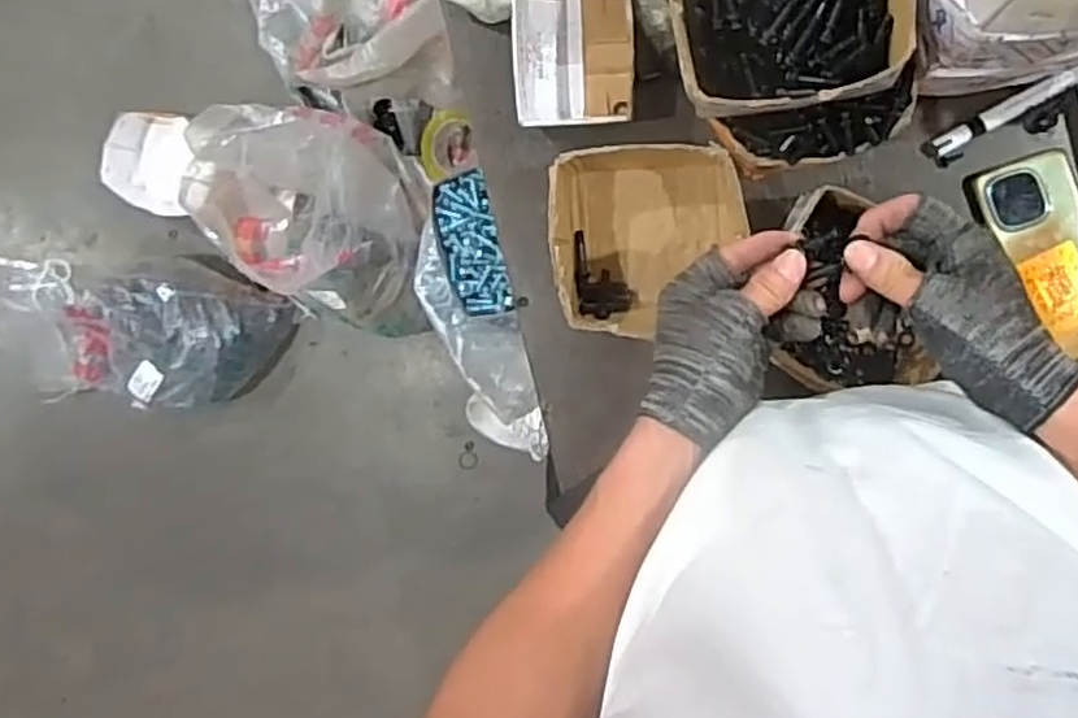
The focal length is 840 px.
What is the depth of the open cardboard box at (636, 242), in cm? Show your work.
Edges: (547, 231), (751, 232)
True size ≈ 16.1 cm
Size in pixels = sqrt((751 - 547)^2 + (232 - 231)^2) = 204 px
Distance = focal length * true size / size in pixels = 840 * 16.1 / 204 = 66.3 cm
